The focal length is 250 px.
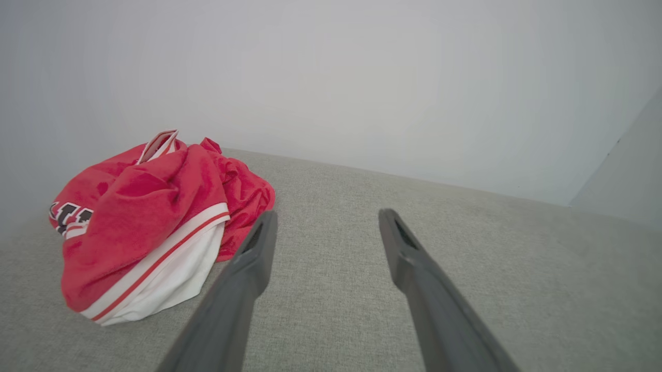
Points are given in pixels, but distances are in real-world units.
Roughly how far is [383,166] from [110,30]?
0.627 meters

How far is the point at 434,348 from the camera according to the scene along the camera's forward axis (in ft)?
0.202

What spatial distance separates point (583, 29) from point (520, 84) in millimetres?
145

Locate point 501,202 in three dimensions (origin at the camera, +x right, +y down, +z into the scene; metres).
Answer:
(0.295, 0.040, 0.434)

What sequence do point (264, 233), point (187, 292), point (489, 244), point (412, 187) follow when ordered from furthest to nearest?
point (412, 187)
point (489, 244)
point (187, 292)
point (264, 233)

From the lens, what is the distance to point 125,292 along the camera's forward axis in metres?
0.185

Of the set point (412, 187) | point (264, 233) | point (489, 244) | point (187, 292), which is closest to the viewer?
point (264, 233)

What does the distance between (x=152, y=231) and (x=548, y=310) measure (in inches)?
14.72

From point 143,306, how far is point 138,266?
0.097 feet

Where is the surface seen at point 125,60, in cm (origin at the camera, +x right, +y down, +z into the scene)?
(-41.2, -24.3, 50.2)

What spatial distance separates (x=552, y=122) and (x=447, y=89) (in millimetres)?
268

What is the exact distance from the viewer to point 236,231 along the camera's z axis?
0.852 feet

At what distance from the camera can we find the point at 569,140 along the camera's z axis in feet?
1.920

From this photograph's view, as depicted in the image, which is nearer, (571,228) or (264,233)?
(264,233)

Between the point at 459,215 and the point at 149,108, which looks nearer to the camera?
the point at 459,215

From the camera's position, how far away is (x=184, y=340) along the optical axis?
0.055m

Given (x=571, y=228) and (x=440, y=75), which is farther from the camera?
(x=440, y=75)

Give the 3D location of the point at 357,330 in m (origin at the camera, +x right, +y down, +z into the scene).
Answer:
(0.023, 0.126, 0.210)

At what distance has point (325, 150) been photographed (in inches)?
23.68

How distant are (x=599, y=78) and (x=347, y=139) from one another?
0.556m

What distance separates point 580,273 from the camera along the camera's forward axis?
0.301m

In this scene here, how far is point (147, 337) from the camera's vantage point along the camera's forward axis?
0.614 feet

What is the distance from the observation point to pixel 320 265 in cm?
25.9
